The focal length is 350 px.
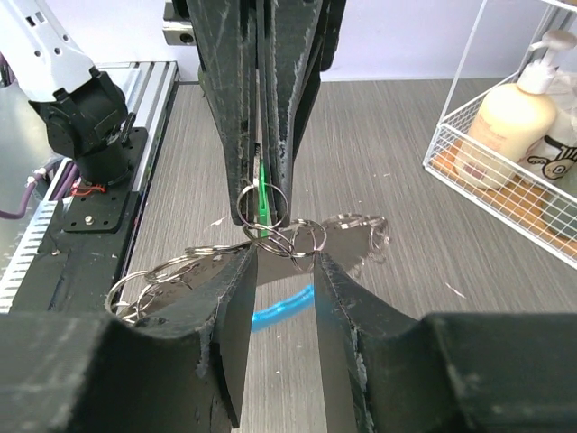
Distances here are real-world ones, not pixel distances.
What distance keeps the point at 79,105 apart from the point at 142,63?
14.19 inches

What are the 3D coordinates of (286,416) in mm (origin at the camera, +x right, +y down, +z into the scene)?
(-3, 181, 317)

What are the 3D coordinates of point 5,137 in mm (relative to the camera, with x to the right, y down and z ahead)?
(-447, -124, 550)

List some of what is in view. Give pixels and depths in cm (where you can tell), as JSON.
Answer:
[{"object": "lotion bottle", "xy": [509, 118], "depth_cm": 39.0}, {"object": "curved blue strip", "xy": [284, 311]}]

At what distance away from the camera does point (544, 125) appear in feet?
1.264

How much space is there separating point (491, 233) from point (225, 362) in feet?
1.478

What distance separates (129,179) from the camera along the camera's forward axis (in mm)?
481

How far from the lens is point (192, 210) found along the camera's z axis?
0.463 metres

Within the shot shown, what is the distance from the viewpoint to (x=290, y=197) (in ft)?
0.429

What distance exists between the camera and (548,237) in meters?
0.427

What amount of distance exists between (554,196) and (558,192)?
0.120 ft

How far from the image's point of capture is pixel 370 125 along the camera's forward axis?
0.571 m

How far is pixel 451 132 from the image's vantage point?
44.8 centimetres

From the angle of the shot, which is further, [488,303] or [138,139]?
[138,139]

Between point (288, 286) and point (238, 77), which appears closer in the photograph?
point (238, 77)

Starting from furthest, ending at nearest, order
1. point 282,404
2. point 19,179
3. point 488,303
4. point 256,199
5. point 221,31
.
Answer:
point 19,179 → point 488,303 → point 282,404 → point 256,199 → point 221,31

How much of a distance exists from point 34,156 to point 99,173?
158 mm

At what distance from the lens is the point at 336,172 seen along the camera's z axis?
1.659ft
